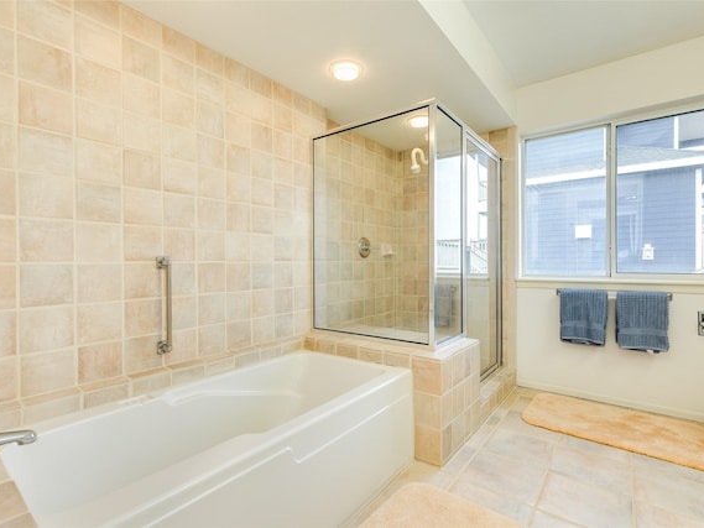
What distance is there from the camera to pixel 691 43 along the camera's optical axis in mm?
2336

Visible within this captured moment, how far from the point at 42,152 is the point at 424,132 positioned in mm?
1833

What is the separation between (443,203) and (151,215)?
1585 mm

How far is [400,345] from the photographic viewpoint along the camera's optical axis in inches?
82.2

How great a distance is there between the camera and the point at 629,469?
5.97ft

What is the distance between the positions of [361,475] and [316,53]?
2.10 meters

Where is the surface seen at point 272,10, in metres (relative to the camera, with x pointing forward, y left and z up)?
(1.64, 0.36, 1.16)

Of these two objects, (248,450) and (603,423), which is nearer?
(248,450)

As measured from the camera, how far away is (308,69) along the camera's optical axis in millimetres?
2116

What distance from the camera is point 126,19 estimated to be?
5.27ft

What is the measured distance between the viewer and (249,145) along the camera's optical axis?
6.92ft

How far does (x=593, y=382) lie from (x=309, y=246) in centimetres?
232

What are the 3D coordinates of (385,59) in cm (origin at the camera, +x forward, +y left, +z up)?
(201, -19, 114)

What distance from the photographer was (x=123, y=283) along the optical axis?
1.59 metres

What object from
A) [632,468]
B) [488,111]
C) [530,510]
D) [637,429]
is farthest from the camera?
[488,111]

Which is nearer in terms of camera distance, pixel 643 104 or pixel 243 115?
pixel 243 115

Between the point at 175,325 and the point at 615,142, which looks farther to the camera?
the point at 615,142

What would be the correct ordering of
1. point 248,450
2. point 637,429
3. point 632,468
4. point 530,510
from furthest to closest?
1. point 637,429
2. point 632,468
3. point 530,510
4. point 248,450

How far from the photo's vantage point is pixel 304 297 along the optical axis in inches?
98.2

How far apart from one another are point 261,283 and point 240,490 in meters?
1.29

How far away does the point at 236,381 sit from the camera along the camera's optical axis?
1872mm

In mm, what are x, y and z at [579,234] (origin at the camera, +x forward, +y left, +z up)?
(2834, -1782, 232)

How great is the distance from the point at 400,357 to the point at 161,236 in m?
1.36
